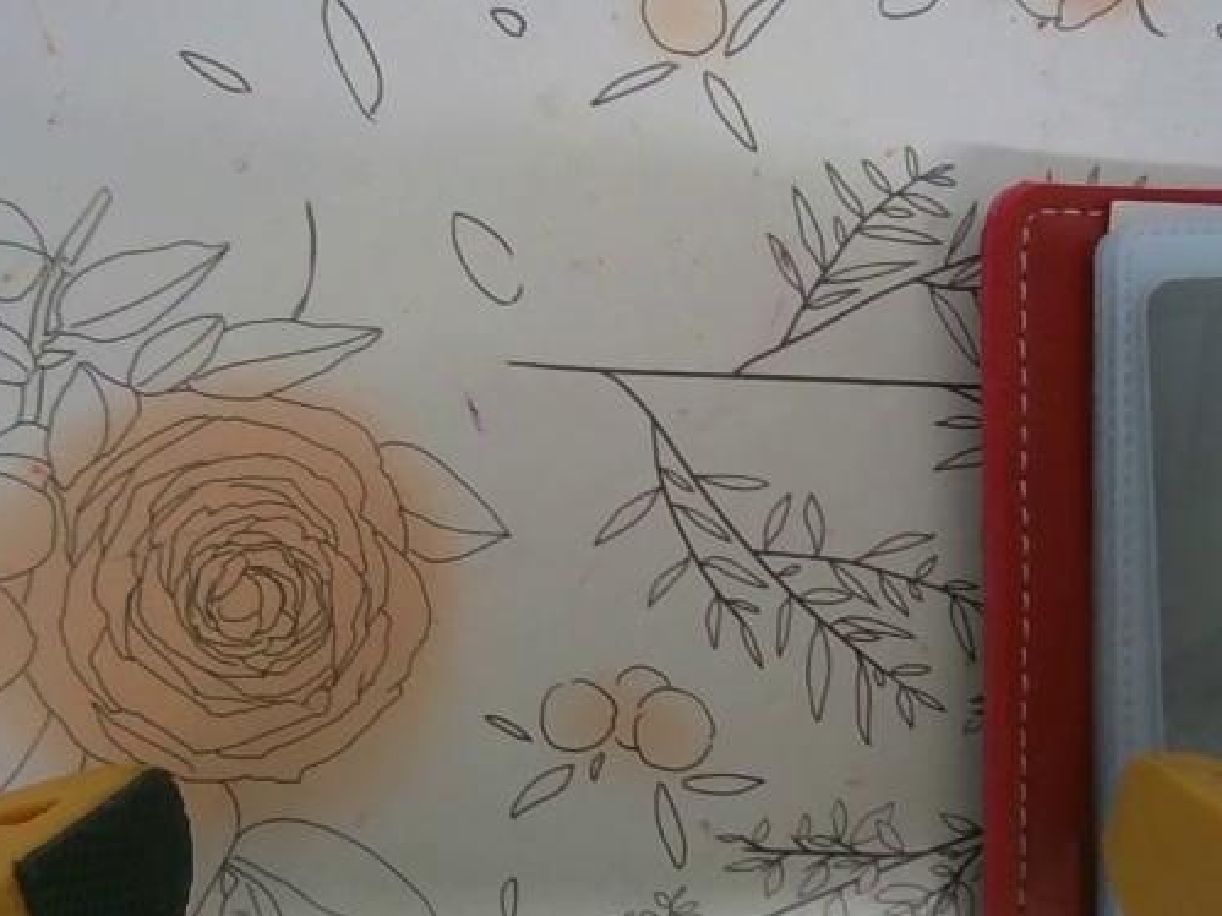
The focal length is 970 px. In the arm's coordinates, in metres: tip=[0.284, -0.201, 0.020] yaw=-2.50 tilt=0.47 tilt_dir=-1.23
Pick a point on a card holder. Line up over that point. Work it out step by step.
Card holder: at (1044, 601)
Where the gripper would land: (627, 770)
Gap right in the image ≈ 0.040 m
Gap up in the image ≈ 0.019 m
Image right, in the arm's axes = (cos(yaw), sin(yaw)) = (cos(-2.50), sin(-2.50)) = (-0.801, -0.598)
Image up, in the arm's axes = (-sin(yaw), cos(yaw)) = (0.598, -0.801)
Move = gap right * image right + gap up * image up = 0.040 * (-0.801, -0.598) + 0.019 * (0.598, -0.801) = (-0.021, -0.039) m
Target = tip + move = (0.284, -0.201) + (-0.021, -0.039) = (0.263, -0.240) m
Length of the move = sqrt((-0.021)^2 + (-0.039)^2) = 0.044 m
Lined up already (within 0.02 m)? 0.044 >= 0.02, so no
